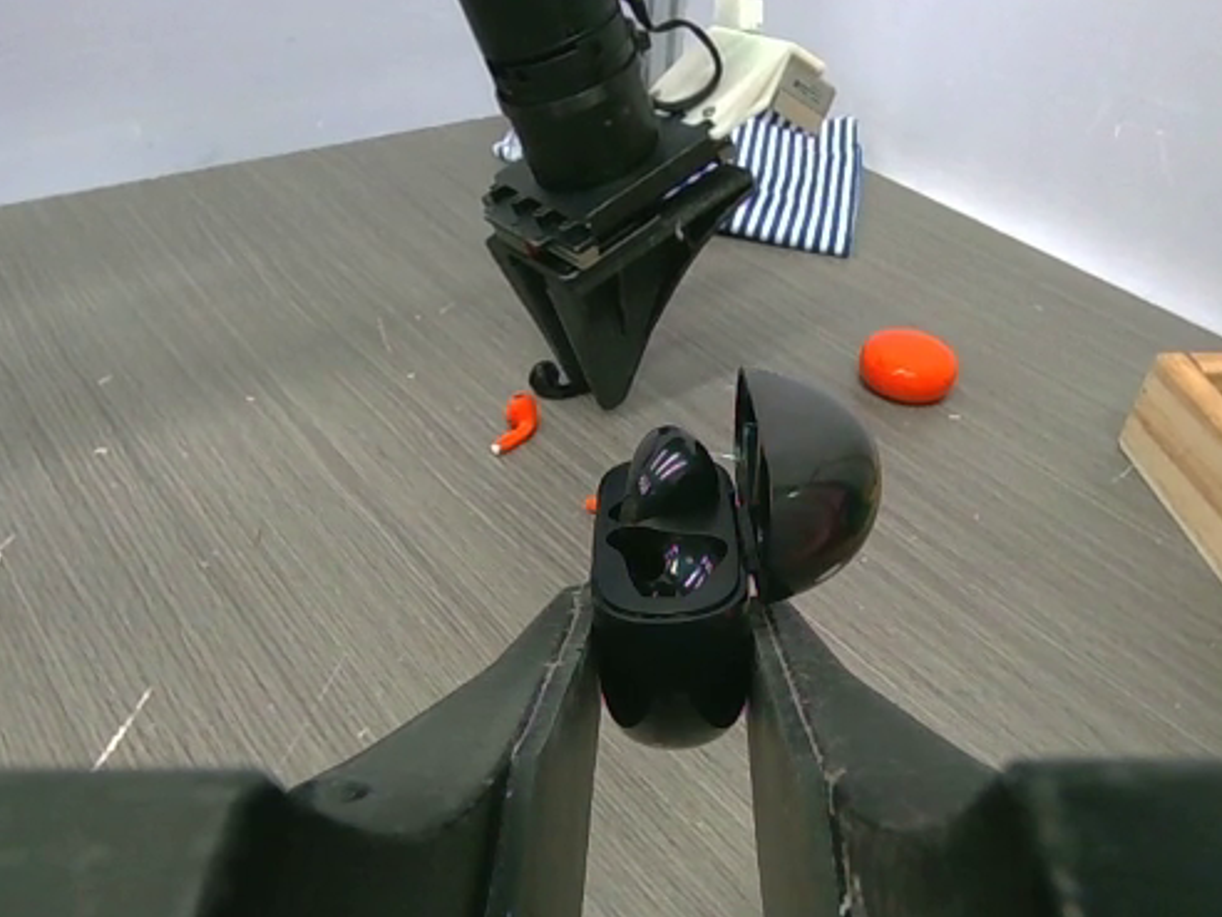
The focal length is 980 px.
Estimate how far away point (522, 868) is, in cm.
8.0
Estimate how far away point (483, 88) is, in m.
0.788
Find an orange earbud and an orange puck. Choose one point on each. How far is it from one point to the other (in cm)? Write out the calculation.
Orange earbud: at (520, 408), depth ~ 43.7 cm
Orange puck: at (907, 366), depth ~ 48.0 cm
Gap across the image ~ 18.5 cm
Depth gap = 48.0 - 43.7 = 4.3 cm
Distance = sqrt(gap across the image**2 + depth gap**2) = sqrt(18.5**2 + 4.3**2) = 19.0 cm
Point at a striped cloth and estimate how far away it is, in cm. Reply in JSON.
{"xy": [803, 209], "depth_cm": 64.1}
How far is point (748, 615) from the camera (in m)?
0.124
